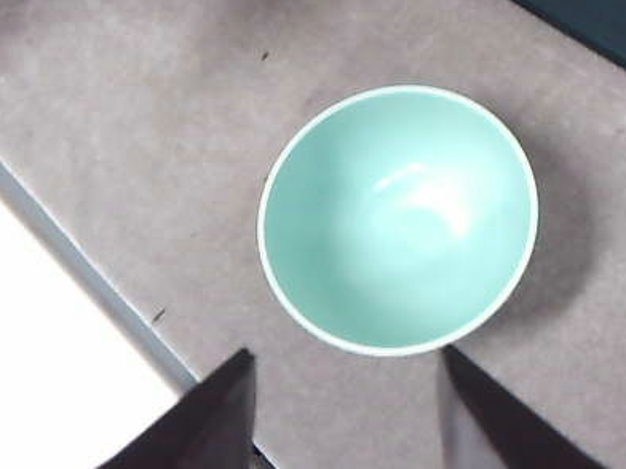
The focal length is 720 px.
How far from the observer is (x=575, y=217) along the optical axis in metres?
0.33

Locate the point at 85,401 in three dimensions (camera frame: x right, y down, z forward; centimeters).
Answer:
(-11.7, 8.5, 38.2)

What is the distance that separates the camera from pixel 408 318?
0.32 m

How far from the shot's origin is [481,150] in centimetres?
33.1

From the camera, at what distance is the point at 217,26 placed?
429 mm

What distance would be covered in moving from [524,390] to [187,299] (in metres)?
0.17

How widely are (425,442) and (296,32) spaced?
0.23 m

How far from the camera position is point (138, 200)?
1.344 feet

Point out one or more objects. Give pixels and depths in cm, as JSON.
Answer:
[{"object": "bowl", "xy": [398, 219], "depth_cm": 35.6}]

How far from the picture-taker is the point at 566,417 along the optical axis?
308mm

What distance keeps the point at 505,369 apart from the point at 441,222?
75 millimetres

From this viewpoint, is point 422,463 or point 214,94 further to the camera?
point 214,94

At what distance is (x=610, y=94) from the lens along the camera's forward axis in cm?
34.1

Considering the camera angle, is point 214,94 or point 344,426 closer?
point 344,426

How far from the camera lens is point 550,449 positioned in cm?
8.7

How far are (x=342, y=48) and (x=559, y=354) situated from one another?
199 millimetres

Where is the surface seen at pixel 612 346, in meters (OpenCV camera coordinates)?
(0.129, 0.049, 0.310)

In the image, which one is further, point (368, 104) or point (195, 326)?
point (195, 326)
